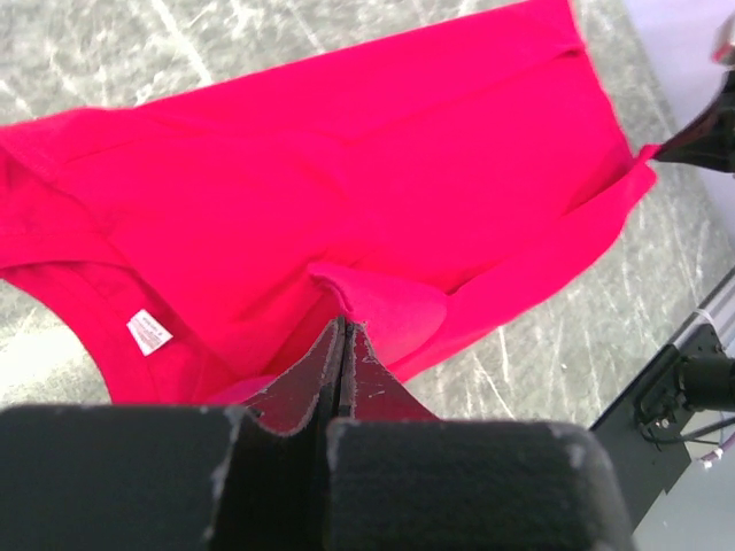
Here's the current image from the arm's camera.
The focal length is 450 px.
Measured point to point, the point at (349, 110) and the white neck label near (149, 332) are twenty-five centimetres apart.
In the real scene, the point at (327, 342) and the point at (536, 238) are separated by forty-two centimetres, point to point.
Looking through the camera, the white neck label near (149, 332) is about twenty-eight centimetres away.
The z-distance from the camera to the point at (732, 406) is fifty-one centimetres.
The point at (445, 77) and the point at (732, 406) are forty-nine centimetres apart.
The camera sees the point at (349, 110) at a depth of forty centimetres.
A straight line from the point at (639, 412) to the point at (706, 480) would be fifteen centimetres long.
